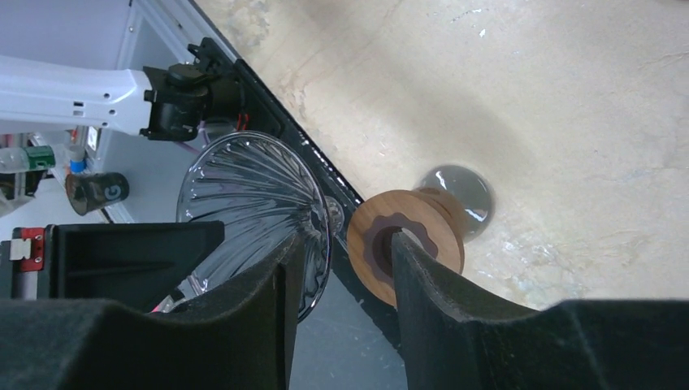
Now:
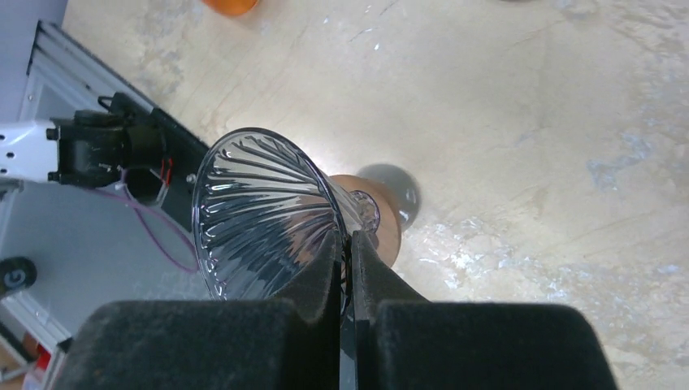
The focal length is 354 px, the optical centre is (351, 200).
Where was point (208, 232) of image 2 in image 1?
moved
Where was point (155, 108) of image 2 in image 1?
[238, 59]
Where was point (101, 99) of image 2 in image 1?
[191, 47]
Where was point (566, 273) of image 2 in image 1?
hidden
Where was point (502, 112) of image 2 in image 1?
[619, 138]
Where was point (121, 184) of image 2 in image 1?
[201, 128]
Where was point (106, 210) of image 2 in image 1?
[187, 149]
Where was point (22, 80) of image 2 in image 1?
[125, 10]
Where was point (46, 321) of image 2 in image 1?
hidden
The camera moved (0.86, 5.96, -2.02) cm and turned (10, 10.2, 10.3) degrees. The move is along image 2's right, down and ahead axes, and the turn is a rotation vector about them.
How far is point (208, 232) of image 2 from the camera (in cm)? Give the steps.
Match in image 1: it moved, so can't triangulate
Depth by eye: about 19.5 cm
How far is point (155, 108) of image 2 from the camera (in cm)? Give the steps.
Match in image 1: (238, 59)
Lens distortion: small
With the camera's turn undone = (238, 59) rotated by (-10, -10.2, -10.3) degrees = (152, 146)
Shift in y = 146 - 108 = 38 px
Pixels from centre = 146 - 200 = -54 px
Depth = (focal length * move down - pixels from centre * move ahead) / shift = (354 * 5.96 - (-54) * (-2.02)) / 38 = (2109.84 - 109.08) / 38 = 2000.76 / 38 = 52.7 cm
